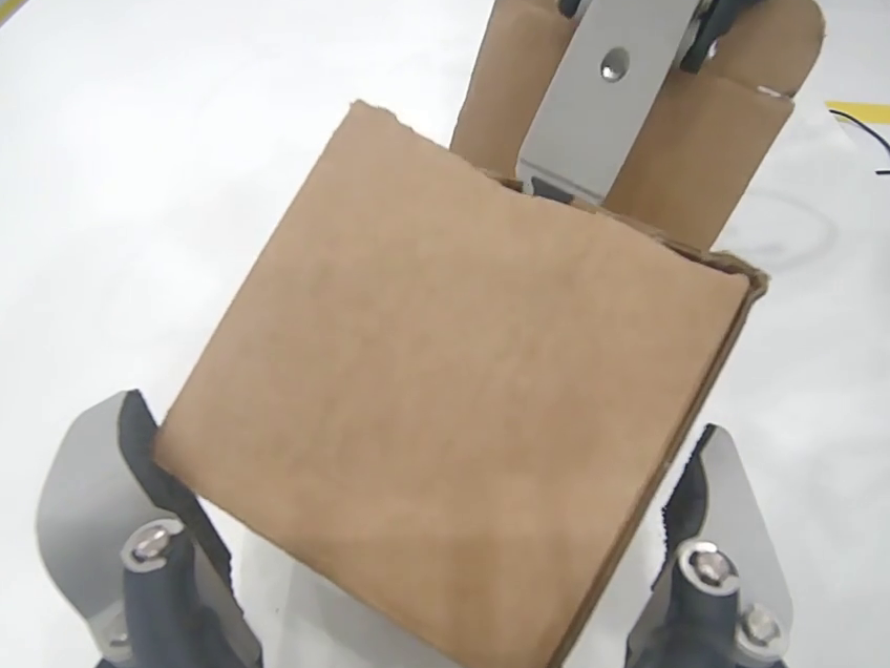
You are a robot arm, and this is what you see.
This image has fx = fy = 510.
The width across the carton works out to 0.089m.
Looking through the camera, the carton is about 0.095m away.
